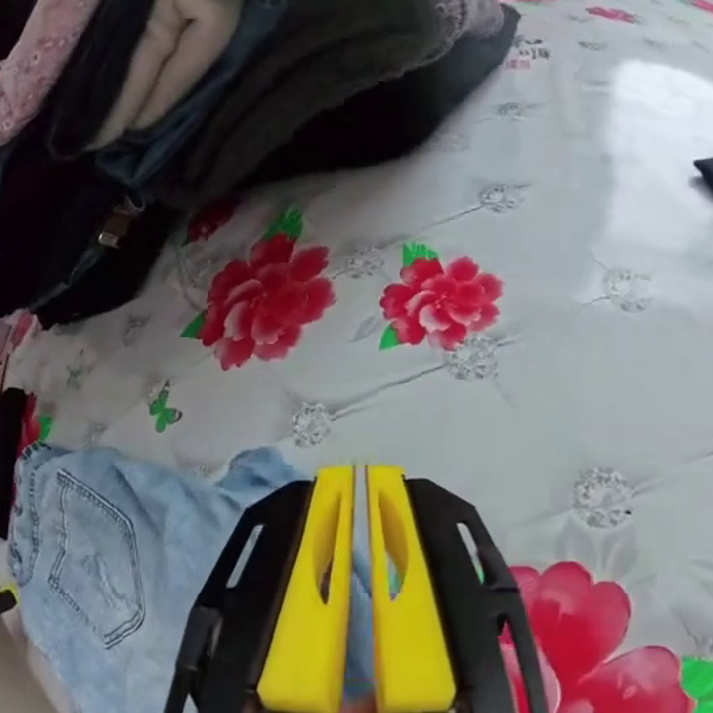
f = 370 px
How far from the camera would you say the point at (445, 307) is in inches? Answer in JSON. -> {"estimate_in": 9.9}
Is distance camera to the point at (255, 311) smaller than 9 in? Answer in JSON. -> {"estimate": false}
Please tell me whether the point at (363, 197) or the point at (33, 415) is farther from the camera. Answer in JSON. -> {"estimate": "point at (33, 415)"}
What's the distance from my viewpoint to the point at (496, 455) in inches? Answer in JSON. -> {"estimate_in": 7.8}
